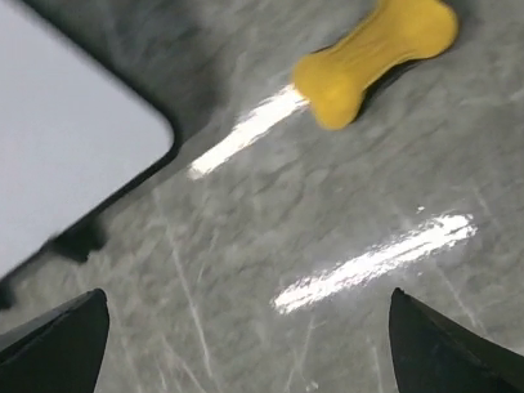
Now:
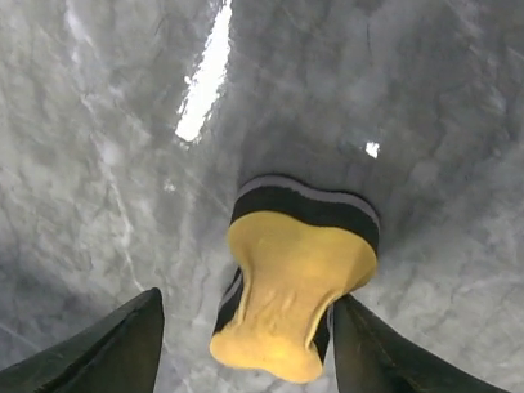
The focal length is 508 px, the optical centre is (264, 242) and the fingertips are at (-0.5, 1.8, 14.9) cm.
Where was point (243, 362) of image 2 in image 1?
[304, 91]
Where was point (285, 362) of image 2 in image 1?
[331, 103]
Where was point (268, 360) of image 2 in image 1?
[321, 96]
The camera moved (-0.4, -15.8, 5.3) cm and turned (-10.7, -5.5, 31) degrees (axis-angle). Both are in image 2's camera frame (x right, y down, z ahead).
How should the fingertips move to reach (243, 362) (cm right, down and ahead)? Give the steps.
In image 1: (304, 91)
Lens distortion: small
With the camera's turn undone = (304, 91) rotated by (10.7, 5.5, -31) degrees = (239, -28)
Disparity in y = -28 - 362 = -390 px
Pixels from centre = -28 - 242 = -270 px
Depth = (focal length × move down - pixels from centre × move ahead) / disparity = (508 × (-15.8) - (-270) × 5.3) / (-390) = (-8026.4 - (-1431)) / (-390) = -6595.4 / (-390) = 16.9 cm
Right of the camera = (x - centre x) × depth / focal length = (243 - 264) × 16.9 / 508 = -0.7 cm
Down from the camera = (y - centre y) × depth / focal length = (362 - 242) × 16.9 / 508 = 4.0 cm
Offset = (right, down, depth) - fingertips = (-0.7, 4.0, 16.9) - (-0.5, 1.8, 14.9) = (-0.2, 2.2, 2.0) cm
Between the fingers? no
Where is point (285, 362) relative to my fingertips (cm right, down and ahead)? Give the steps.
In image 1: (331, 103)
Lens distortion: small
With the camera's turn undone = (331, 103) rotated by (10.7, 5.5, -31) degrees = (271, -33)
Disparity in y = -33 - 362 = -395 px
Pixels from centre = -33 - 242 = -275 px
Depth = (focal length × move down - pixels from centre × move ahead) / disparity = (508 × (-15.8) - (-275) × 5.3) / (-395) = (-8026.4 - (-1457.5)) / (-395) = -6568.9 / (-395) = 16.6 cm
Right of the camera = (x - centre x) × depth / focal length = (285 - 264) × 16.6 / 508 = 0.7 cm
Down from the camera = (y - centre y) × depth / focal length = (362 - 242) × 16.6 / 508 = 3.9 cm
Offset = (right, down, depth) - fingertips = (0.7, 3.9, 16.6) - (-0.5, 1.8, 14.9) = (1.2, 2.1, 1.7) cm
Between the fingers? no
